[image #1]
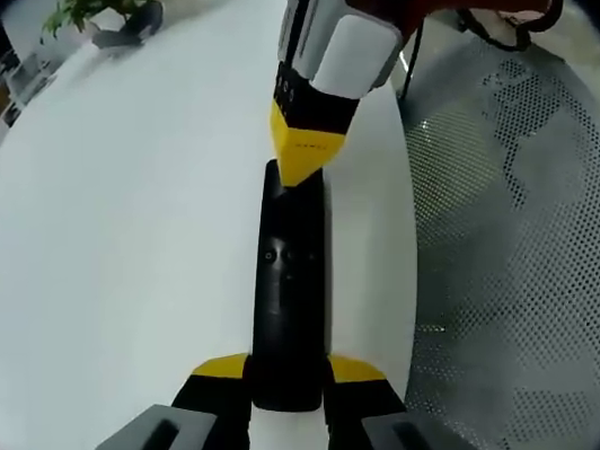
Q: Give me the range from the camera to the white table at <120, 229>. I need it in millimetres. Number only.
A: 147
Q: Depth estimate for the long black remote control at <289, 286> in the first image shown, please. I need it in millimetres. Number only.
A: 128
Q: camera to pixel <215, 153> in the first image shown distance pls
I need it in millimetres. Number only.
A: 173
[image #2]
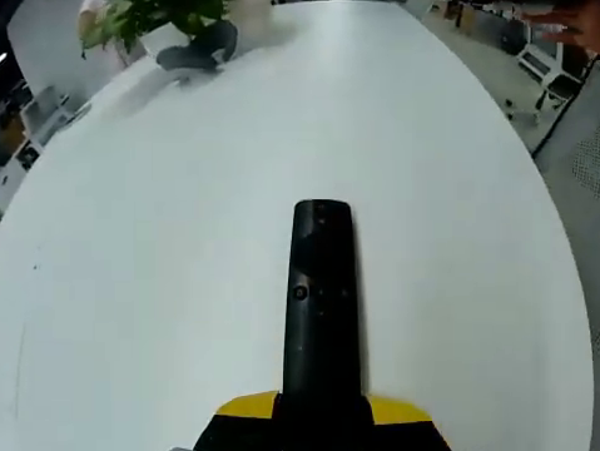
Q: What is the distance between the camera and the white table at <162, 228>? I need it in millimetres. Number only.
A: 207
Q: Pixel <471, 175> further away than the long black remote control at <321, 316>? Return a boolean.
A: True
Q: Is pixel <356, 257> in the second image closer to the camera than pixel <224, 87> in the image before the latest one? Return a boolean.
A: True
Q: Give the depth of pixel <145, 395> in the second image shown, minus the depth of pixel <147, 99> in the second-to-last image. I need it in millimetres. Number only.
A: -78
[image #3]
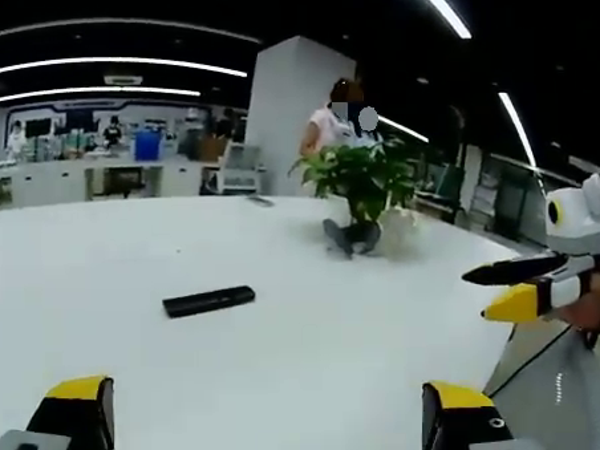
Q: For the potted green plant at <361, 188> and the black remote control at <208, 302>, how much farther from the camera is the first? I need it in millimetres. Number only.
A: 365
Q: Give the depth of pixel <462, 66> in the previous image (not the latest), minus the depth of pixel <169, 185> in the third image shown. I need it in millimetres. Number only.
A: -2029
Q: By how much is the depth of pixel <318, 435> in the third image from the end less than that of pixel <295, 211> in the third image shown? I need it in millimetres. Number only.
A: 1004
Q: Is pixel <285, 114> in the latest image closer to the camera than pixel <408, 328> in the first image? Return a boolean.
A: False
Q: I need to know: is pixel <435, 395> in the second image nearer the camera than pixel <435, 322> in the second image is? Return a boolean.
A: True
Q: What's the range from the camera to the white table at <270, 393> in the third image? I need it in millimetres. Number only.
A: 263
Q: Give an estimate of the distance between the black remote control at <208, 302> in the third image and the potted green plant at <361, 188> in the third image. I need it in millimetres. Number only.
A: 526
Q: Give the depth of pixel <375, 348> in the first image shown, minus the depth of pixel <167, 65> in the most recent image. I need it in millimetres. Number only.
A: -3844
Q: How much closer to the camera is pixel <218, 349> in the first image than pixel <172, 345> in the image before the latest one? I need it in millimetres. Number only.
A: 28
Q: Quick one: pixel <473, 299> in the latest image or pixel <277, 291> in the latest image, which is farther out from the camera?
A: pixel <473, 299> in the latest image
